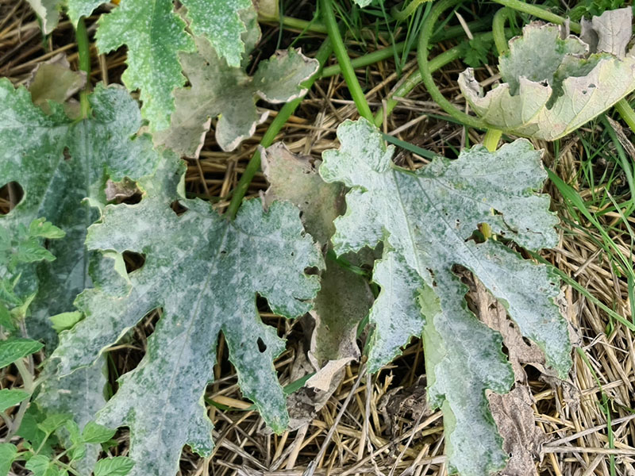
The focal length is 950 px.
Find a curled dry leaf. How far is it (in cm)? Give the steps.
Pixel: (335, 278)
Edge pixels: (304, 157), (325, 402)
Span in the image = √((325 - 304)² + (402 - 157)²) = 246 px
Actual span ≈ 21.0 cm
Depth = focal length × actual span / span in the image = 950 × 21.0 / 246 = 81.1 cm
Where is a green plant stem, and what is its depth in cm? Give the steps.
Pixel: (273, 133)
Edge pixels: (225, 214), (330, 41)
Span in the image = √((330 - 225)² + (214 - 41)²) = 202 px
Actual span ≈ 18.0 cm
Depth = focal length × actual span / span in the image = 950 × 18.0 / 202 = 84.7 cm
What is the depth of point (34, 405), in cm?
82.6
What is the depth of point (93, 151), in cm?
81.0
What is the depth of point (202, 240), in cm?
80.5
